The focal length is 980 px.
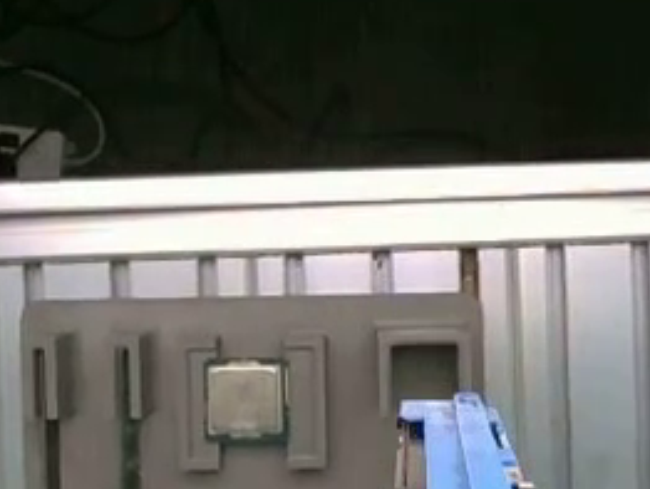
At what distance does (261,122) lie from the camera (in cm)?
130.3

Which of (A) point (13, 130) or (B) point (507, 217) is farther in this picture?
(A) point (13, 130)

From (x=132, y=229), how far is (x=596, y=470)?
241 mm

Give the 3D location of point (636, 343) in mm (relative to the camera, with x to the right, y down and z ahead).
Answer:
(145, 46, 444)

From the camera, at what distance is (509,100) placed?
128.3cm

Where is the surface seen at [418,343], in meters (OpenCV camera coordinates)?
(0.042, 0.044, 0.436)

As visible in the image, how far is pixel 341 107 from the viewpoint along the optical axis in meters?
1.30

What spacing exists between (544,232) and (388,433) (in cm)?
11.6

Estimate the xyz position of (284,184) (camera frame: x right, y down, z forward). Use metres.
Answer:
(-0.018, -0.027, 0.454)

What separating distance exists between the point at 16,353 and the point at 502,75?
0.94m

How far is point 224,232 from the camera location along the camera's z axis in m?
0.46

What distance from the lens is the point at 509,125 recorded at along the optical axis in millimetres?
1283

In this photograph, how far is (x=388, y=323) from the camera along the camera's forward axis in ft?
1.44

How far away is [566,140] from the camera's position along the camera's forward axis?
4.196ft

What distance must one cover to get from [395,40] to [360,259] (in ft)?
2.91

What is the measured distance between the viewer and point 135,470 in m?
0.44

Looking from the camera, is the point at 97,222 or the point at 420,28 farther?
the point at 420,28

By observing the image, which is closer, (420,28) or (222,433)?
(222,433)

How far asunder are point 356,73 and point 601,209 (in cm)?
88.0

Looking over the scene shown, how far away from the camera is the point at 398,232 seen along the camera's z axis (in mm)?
451

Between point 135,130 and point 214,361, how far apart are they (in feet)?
3.02
